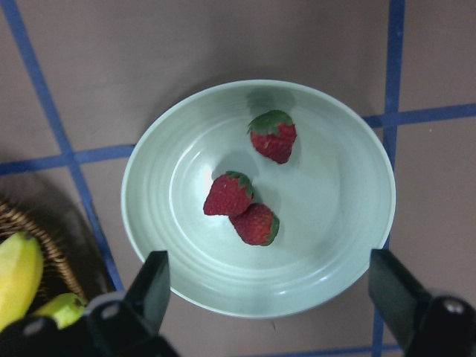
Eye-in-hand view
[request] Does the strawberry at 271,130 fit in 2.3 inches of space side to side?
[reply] Yep
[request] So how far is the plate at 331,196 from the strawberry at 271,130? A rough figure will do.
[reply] The straight-line distance between the plate at 331,196 and the strawberry at 271,130 is 3 inches.
